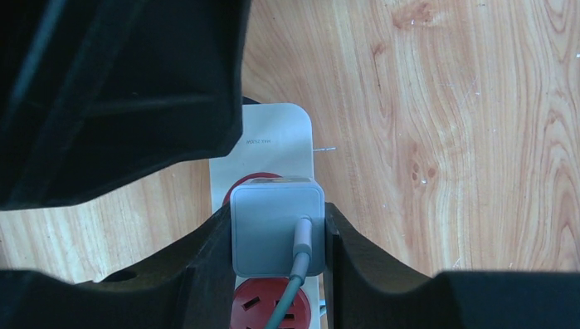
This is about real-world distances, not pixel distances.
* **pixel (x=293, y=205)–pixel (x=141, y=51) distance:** 6.7 cm.
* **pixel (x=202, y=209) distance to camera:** 18.7 cm.
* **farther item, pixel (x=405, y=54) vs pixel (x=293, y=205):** Pixel (x=405, y=54).
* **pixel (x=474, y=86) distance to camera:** 21.3 cm.
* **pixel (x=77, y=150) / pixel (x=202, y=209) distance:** 11.2 cm.
